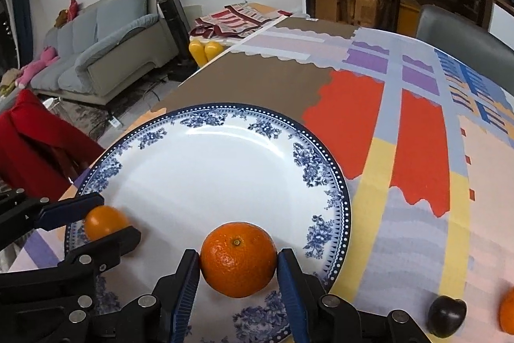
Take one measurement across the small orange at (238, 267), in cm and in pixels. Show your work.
Physical size ~ 3.7 cm
Edge pixels: (238, 222), (238, 298)
Size in pixels = 298 - 222 = 76 px
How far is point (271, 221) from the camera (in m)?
0.157
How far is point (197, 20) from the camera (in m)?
1.129
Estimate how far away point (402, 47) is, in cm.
32.3
